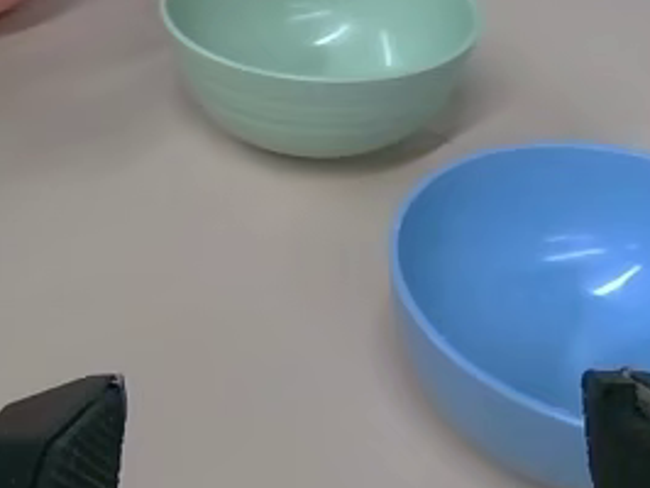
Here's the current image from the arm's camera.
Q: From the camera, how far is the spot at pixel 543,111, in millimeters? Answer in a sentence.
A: The spot at pixel 543,111 sits 427 millimeters from the camera.
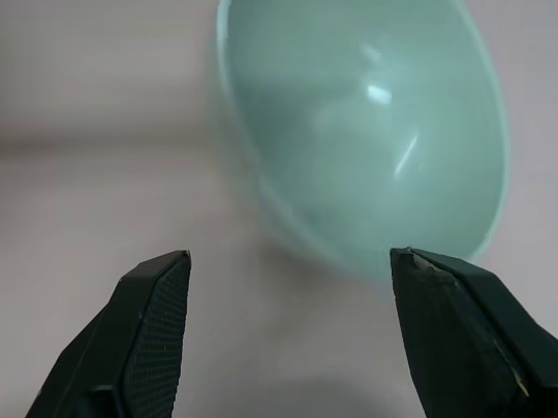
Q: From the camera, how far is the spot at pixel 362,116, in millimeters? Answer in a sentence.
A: The spot at pixel 362,116 sits 201 millimeters from the camera.
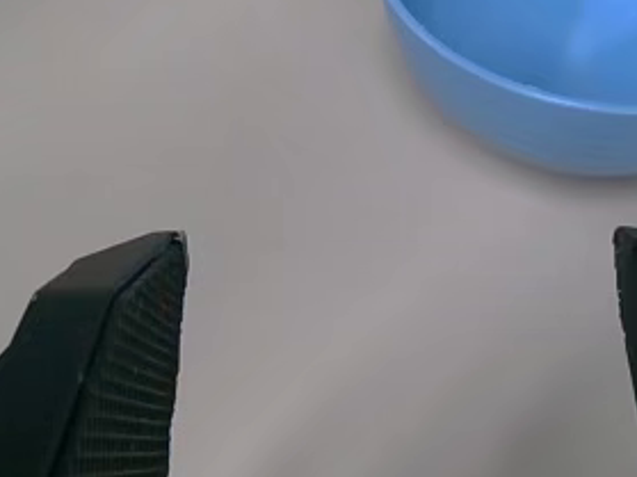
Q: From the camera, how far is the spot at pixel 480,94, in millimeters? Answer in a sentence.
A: The spot at pixel 480,94 sits 226 millimeters from the camera.
